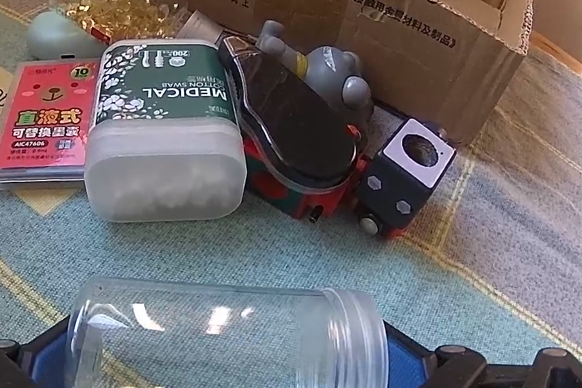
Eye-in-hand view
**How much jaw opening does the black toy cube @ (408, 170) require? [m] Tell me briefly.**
roughly 0.028 m

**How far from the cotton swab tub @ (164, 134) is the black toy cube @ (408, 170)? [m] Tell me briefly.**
About 0.096 m, straight-line.

